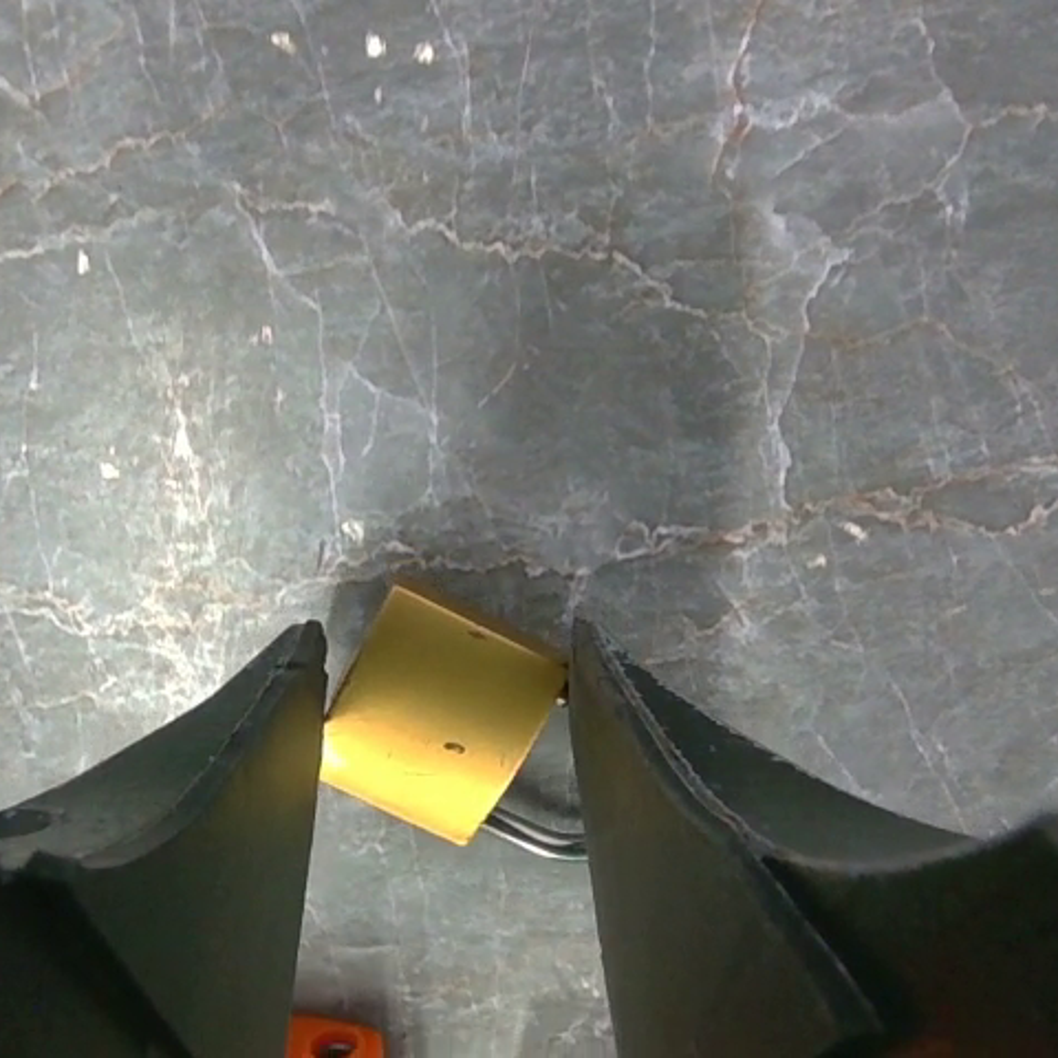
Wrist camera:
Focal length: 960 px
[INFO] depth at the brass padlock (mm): 141
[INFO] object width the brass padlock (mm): 29
